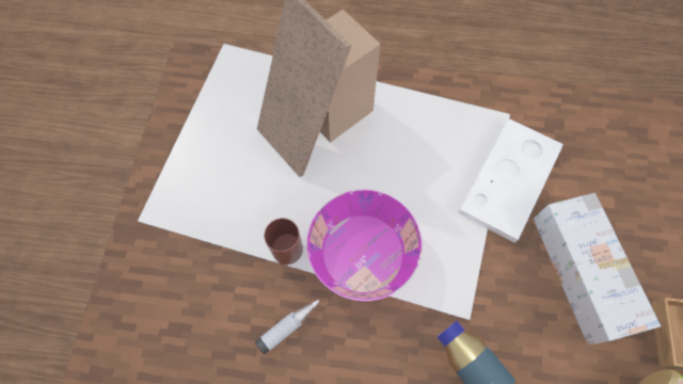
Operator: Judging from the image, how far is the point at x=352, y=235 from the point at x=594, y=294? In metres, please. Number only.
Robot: 0.29
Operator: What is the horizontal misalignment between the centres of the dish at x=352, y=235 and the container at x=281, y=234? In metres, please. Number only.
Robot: 0.10
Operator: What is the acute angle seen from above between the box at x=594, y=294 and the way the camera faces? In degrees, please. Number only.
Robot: 14
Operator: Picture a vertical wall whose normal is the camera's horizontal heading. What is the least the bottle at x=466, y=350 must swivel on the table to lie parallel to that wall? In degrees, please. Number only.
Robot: 53
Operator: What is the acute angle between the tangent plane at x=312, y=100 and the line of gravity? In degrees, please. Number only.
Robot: 22
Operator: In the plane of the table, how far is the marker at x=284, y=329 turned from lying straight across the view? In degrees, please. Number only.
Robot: 39
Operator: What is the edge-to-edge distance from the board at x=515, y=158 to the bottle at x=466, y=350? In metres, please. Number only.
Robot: 0.13
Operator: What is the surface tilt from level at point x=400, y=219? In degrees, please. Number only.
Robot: 69
